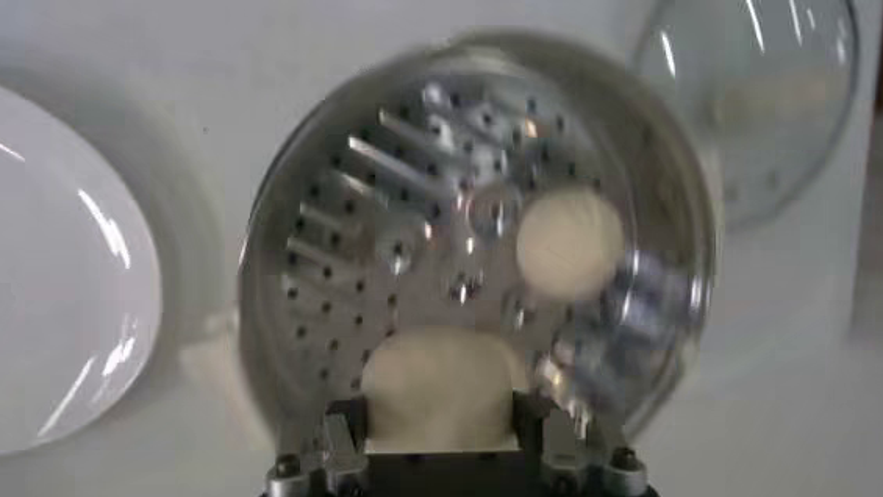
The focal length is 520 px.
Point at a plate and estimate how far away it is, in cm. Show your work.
Pixel: (19, 266)
Edge pixels: (43, 110), (43, 443)
Size in pixels = 443 - 110 = 333 px
Actual size ≈ 27.3 cm
Depth = focal length × actual size / size in pixels = 520 × 27.3 / 333 = 42.6 cm
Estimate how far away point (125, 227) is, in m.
0.416
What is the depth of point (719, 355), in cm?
65.6
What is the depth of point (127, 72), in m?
0.404
